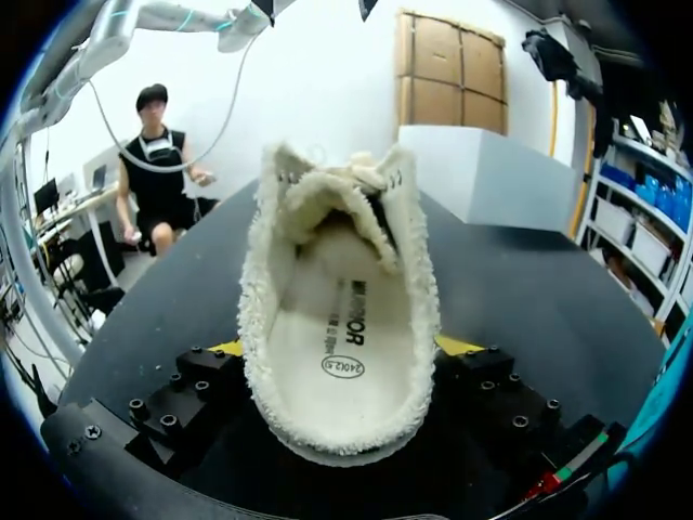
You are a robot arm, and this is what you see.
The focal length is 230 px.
- depth to the spot at column 257, row 173 (meters): 1.436
- depth to the spot at column 292, row 221 (meters): 0.117
- depth to the spot at column 520, row 203 (meters): 0.290
- depth to the spot at column 290, row 207 (meters): 0.110
- depth to the spot at column 316, row 218 (meters): 0.132
- depth to the spot at column 536, row 184 (meters): 0.272
- camera-to-spot at column 321, row 333 distance (meters): 0.098
- dist the spot at column 321, row 333 to the spot at column 520, row 203 (meters): 0.374
